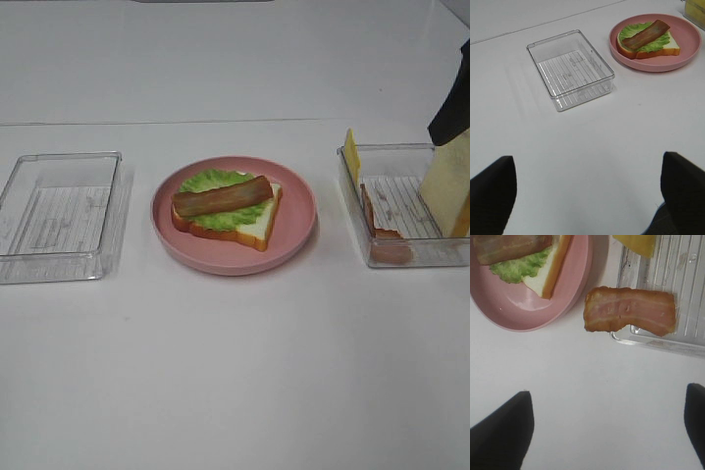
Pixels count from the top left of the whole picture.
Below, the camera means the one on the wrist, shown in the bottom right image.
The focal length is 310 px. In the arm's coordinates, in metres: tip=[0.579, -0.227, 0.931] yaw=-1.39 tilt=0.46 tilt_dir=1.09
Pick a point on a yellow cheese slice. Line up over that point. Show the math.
Yellow cheese slice: pixel (634, 238)
Where the gripper would land: (675, 355)
Gap right in the picture ≈ -0.044 m
Gap up in the picture ≈ 0.117 m
Picture right, in the arm's axes = (cos(yaw), sin(yaw)) = (cos(-1.39), sin(-1.39)) = (0.180, -0.984)
Picture up, in the arm's axes = (-sin(yaw), cos(yaw)) = (0.984, 0.180)
Move = gap right × picture right + gap up × picture up = -0.044 × (0.180, -0.984) + 0.117 × (0.984, 0.180) = (0.107, 0.064) m
Goal = tip + move = (0.579, -0.227) + (0.107, 0.064) = (0.686, -0.163) m
Distance to move = √(0.107² + 0.064²) = 0.125 m
Lined up before the move (within 0.02 m)? 0.125 ≥ 0.02, so no
